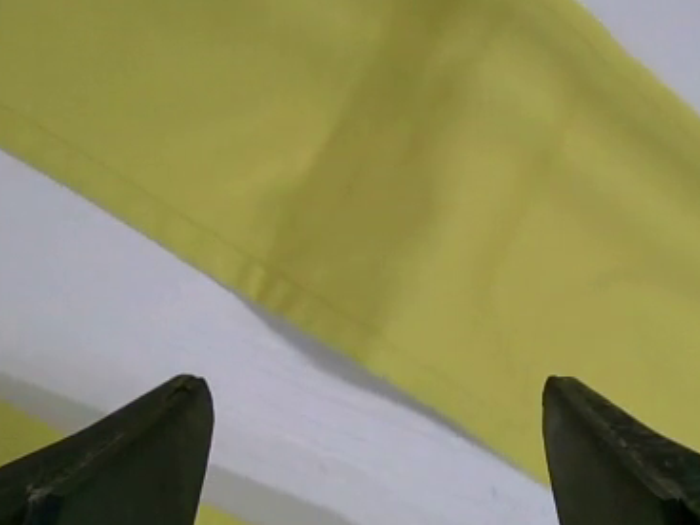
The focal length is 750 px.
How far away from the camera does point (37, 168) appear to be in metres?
0.317

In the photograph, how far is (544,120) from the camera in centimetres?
35.2

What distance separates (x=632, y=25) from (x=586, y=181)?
88mm

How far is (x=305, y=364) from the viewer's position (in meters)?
0.340

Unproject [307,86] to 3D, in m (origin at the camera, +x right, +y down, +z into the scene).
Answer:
(-0.018, -0.078, 0.338)

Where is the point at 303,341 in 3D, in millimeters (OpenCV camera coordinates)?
(-21, 36, 340)

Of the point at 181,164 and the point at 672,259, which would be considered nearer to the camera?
the point at 181,164

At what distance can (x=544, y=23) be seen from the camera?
346 millimetres

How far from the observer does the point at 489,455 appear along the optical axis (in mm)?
362

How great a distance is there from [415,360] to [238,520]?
10.7cm

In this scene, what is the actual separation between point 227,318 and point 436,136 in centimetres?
12.3

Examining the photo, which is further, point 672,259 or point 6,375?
point 672,259

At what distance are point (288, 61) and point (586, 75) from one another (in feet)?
0.470

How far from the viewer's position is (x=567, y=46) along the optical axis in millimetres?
352

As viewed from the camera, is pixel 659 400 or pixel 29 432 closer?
pixel 29 432

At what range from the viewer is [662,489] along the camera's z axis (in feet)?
0.272

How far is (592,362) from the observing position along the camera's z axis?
37.1cm

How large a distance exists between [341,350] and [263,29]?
145mm

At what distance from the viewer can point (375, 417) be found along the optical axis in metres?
0.348

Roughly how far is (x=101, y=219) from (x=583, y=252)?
226mm

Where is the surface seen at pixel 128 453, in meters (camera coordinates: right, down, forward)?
(-0.031, 0.027, 0.106)
